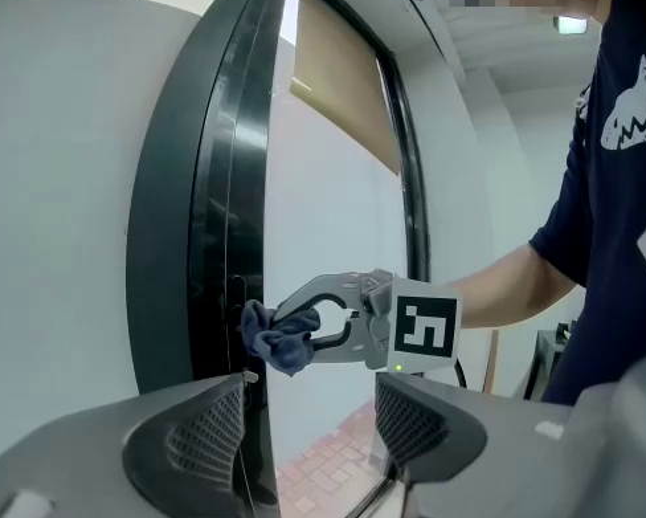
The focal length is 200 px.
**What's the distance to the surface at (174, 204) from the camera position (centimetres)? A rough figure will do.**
18 cm

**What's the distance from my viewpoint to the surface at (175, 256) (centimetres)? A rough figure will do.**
18 cm

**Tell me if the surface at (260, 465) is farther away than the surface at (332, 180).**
no

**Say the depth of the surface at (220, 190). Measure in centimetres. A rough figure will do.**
24 cm

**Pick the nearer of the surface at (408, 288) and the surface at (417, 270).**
the surface at (408, 288)

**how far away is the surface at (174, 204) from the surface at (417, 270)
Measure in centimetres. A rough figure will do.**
89 cm

